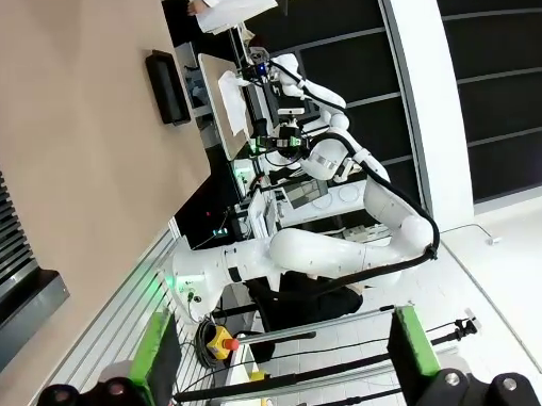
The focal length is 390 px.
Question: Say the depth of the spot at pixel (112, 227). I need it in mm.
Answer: Its depth is about 551 mm.

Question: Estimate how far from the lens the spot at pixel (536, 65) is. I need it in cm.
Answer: The spot at pixel (536, 65) sits about 415.8 cm away.

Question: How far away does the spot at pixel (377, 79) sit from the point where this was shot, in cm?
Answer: 455.8 cm, roughly.

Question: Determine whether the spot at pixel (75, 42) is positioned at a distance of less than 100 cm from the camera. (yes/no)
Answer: Yes.

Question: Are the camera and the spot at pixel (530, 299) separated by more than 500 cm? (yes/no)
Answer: No.

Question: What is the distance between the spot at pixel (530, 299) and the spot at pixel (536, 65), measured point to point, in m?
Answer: Roughly 3.261 m.

